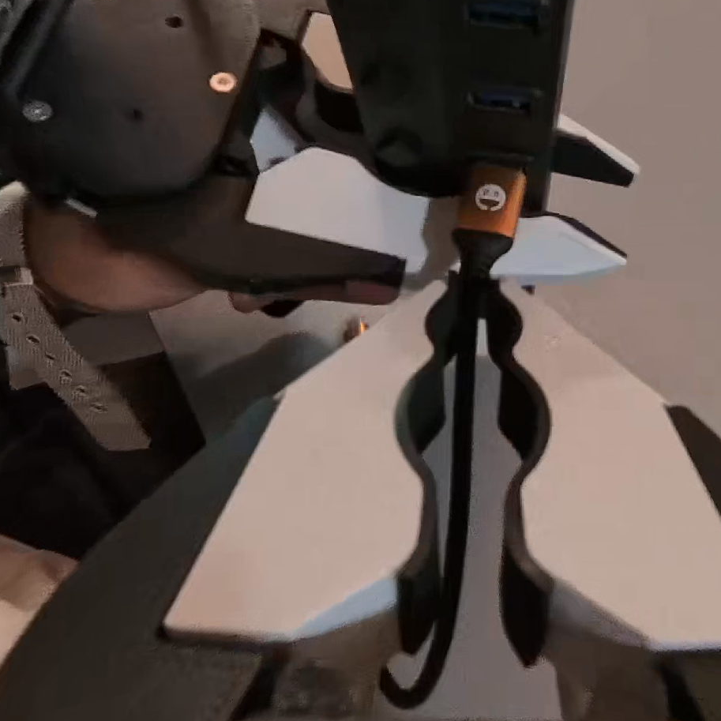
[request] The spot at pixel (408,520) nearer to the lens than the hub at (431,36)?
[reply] yes
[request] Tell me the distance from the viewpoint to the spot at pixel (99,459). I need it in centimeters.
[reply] It's roughly 36.8 cm from the lens.
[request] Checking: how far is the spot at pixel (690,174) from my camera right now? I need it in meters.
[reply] Close to 0.297 m.
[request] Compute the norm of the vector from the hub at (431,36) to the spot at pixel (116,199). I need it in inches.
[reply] Somewhere around 3.3 in.
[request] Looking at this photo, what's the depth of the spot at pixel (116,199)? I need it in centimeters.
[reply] The depth is 16.0 cm.
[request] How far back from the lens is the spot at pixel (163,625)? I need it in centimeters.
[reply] Looks like 7.1 cm.
